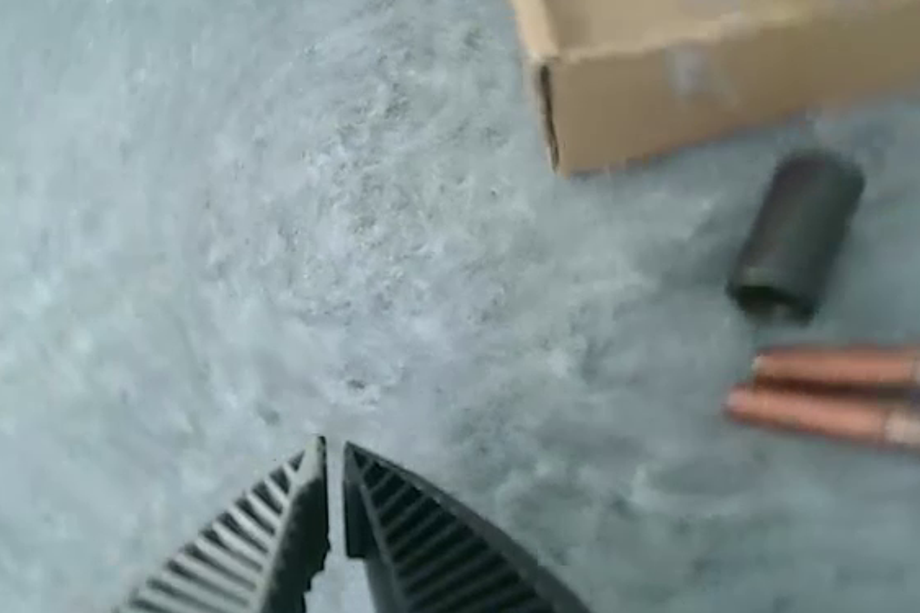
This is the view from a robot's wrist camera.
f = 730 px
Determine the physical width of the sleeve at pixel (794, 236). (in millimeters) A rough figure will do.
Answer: 17 mm
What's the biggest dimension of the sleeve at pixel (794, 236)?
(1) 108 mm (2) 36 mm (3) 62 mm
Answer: (2) 36 mm
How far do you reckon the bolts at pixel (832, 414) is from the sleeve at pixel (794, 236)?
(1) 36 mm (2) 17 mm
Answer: (1) 36 mm
